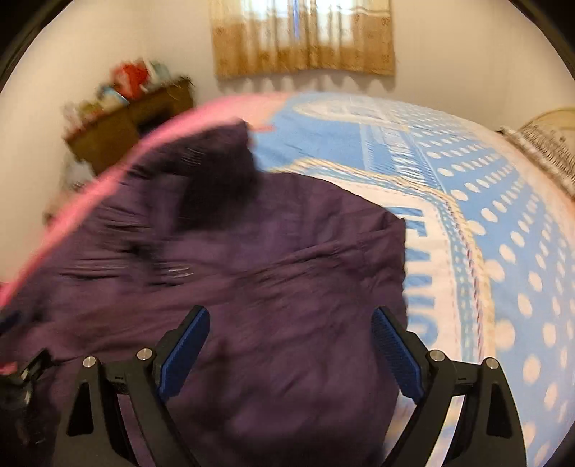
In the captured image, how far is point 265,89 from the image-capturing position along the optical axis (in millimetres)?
1456

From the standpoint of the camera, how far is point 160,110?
4.307ft

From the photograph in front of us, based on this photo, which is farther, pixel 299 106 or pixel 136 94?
pixel 136 94

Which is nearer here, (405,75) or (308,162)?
(308,162)

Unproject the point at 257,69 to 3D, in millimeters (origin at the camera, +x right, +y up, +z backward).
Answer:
(-232, 1353, -1280)

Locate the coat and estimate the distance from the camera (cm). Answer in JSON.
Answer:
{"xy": [270, 269], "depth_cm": 16.8}

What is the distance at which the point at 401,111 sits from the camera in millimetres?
596

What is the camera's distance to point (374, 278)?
0.500ft

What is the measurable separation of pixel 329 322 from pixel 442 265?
143mm

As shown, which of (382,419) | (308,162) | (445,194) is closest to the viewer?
(382,419)

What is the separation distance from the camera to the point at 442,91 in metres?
1.006

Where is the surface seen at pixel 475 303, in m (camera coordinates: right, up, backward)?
(0.179, -0.054, -0.152)

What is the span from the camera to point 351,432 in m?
0.087

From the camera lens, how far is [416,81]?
1.048 meters

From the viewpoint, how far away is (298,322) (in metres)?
0.132

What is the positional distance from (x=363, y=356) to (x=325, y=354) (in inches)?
0.93

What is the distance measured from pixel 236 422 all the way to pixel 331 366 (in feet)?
0.214

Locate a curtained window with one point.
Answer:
(302, 36)

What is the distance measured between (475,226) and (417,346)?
24.9cm
